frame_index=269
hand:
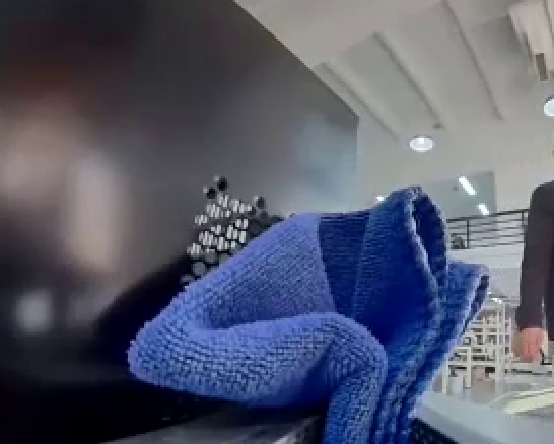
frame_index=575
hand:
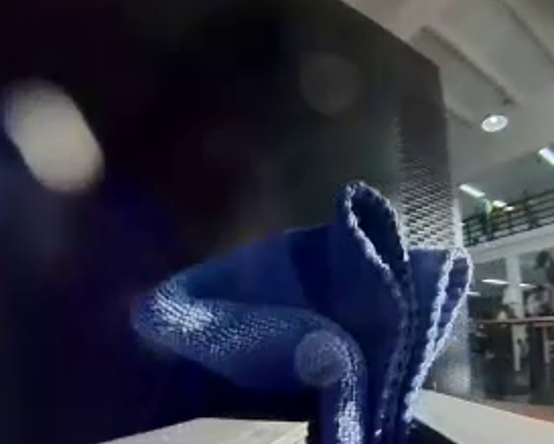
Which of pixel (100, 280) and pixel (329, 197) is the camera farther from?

Pixel (329, 197).

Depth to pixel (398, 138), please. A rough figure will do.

Approx. 0.2 m.

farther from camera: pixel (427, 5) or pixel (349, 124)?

Pixel (427, 5).

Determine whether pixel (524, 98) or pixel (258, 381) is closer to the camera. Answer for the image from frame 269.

Pixel (258, 381).

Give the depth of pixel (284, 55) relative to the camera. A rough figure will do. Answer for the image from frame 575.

Approx. 0.2 m.

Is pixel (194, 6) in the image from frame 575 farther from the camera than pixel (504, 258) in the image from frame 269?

No.

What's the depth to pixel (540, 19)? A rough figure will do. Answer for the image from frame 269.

Approx. 2.9 m.

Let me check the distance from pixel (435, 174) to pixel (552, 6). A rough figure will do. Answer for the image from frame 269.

Approx. 3.9 m.

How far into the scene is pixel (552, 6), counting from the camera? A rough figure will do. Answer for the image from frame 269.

Approx. 2.7 m.

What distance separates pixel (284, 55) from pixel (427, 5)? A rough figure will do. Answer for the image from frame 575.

Approx. 1.9 m.

